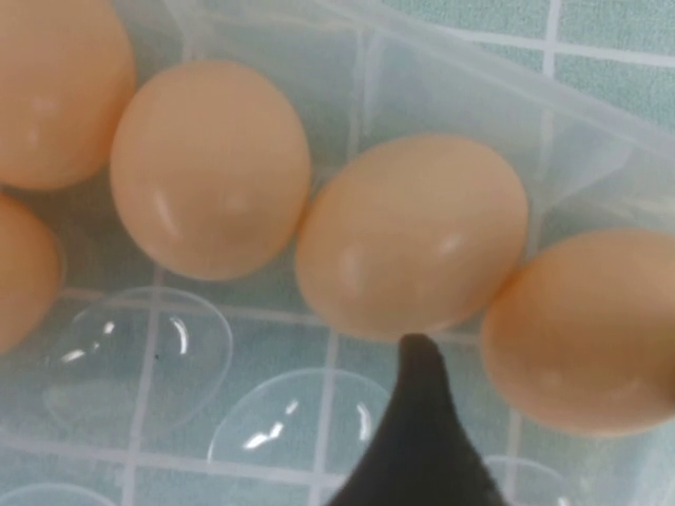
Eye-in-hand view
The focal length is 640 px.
If you measured straight from point (x=178, y=430) to the egg @ (x=580, y=328) with a ruler, what would you get? Measure in cm.
10.5 cm
In this picture, how far from the camera is point (x=452, y=175)? Measure in cm.
13.3 cm
What's the range from the camera to the egg @ (x=580, y=328)? Measure in cm.
13.0 cm
Point (x=478, y=366): less than 20 cm from camera?
Yes
how far away is point (x=332, y=287) from the camera in this shot
Measure in cm.
14.1 cm
What's the z-distance of point (x=142, y=233) from the camera? Measure in cm.
14.0 cm
